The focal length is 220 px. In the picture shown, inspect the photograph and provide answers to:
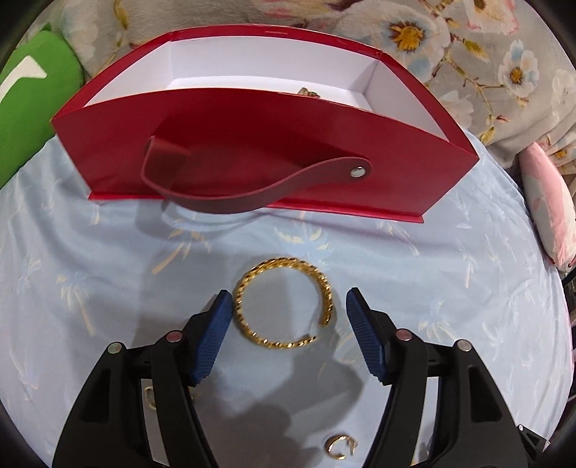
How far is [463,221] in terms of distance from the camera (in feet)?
0.714

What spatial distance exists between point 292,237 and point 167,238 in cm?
8.9

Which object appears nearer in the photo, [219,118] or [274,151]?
[219,118]

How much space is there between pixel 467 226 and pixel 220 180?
0.287 m

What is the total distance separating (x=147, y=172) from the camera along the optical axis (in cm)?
9.8

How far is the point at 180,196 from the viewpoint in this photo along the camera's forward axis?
0.332ft

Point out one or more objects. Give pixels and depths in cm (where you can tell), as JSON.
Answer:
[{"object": "pale blue bedsheet", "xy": [107, 259], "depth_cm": 11.8}, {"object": "red box", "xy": [251, 143], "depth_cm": 11.9}, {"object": "twisted gold bangle", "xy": [284, 302]}]

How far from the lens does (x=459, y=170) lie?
12.8 cm

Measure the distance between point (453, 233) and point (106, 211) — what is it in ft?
1.117

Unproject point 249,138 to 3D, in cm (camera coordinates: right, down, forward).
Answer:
(-2.1, -5.3, 11.5)

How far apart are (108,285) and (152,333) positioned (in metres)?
0.047

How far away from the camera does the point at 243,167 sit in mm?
135

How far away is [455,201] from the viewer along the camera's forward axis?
9.29 inches

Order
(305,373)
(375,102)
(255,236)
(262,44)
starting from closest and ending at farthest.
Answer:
(305,373) → (255,236) → (262,44) → (375,102)

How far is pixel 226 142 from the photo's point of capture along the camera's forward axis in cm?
11.7

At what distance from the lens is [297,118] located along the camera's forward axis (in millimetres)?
105

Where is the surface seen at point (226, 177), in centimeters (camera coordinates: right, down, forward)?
(-4.1, -3.7, 14.1)

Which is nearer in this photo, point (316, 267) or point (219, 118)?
point (219, 118)
